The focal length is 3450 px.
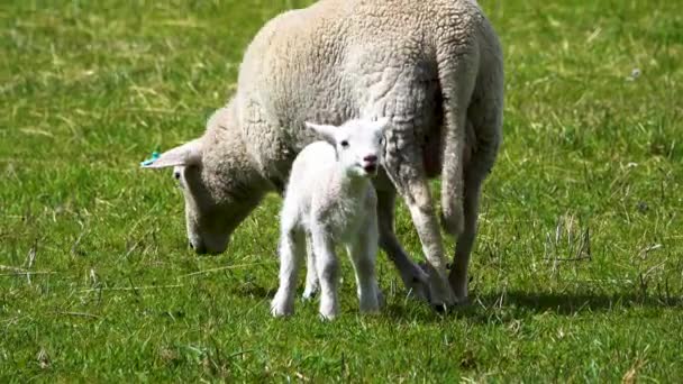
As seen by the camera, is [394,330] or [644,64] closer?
[394,330]

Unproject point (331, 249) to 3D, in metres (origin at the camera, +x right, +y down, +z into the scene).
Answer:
(-0.04, 0.25, 15.16)

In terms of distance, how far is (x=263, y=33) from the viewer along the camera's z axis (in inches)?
710

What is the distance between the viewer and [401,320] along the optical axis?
50.1ft

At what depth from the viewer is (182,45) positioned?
2937cm

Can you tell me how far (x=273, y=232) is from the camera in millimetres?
20000

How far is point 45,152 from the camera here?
23.9m

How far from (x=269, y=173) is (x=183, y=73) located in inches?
370

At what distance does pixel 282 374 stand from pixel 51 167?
962 centimetres

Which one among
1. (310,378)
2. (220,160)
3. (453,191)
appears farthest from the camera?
(220,160)

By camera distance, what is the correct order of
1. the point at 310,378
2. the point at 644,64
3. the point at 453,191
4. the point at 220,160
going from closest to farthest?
the point at 310,378 → the point at 453,191 → the point at 220,160 → the point at 644,64

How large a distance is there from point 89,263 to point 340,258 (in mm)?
1355

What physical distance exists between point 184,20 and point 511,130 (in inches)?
324

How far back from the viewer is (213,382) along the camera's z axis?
13.2 meters

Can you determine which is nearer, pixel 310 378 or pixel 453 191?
pixel 310 378

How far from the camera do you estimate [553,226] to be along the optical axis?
770 inches

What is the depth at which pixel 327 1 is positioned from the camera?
1725 centimetres

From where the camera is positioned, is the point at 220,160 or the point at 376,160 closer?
the point at 376,160

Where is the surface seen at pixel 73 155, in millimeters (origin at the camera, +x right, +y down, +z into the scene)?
(-1846, -252, 23781)

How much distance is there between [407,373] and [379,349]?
705 millimetres

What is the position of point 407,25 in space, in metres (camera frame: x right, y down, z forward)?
(0.30, -0.77, 15.96)

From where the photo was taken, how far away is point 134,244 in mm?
19172

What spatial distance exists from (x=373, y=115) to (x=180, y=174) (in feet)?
12.4
